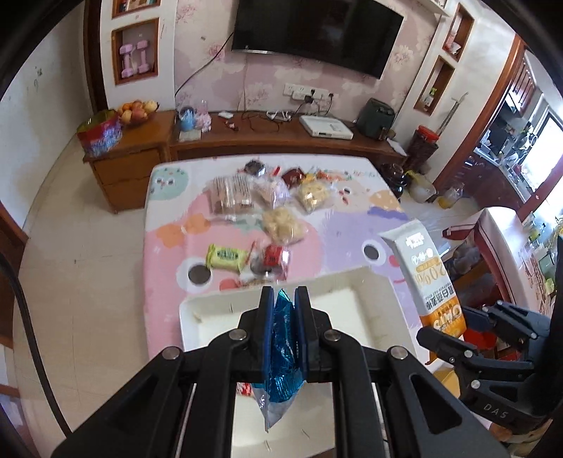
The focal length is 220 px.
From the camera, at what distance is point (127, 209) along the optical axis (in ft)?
3.646

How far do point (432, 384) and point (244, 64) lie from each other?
152.0 centimetres

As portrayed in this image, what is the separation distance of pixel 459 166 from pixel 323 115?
139.8 centimetres

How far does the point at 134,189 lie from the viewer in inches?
39.90

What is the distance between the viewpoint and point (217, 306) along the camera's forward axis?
0.955ft

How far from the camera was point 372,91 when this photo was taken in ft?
4.371

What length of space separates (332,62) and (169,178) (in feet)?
4.361

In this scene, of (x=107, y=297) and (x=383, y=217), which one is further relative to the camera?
(x=107, y=297)

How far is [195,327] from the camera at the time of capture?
288 millimetres

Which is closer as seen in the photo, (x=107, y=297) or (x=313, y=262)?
(x=313, y=262)

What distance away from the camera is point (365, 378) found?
5.1 cm

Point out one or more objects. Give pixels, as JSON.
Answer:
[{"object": "bright doorway", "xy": [542, 148]}, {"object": "television", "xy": [316, 31]}]

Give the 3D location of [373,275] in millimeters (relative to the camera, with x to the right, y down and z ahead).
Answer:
(160, 65, 343)

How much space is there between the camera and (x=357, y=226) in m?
0.486

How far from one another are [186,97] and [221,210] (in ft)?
4.014

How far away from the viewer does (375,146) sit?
139.6 cm

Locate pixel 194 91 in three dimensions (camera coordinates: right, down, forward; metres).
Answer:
(-0.554, -0.948, 1.091)

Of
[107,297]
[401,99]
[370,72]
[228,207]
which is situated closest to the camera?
[228,207]
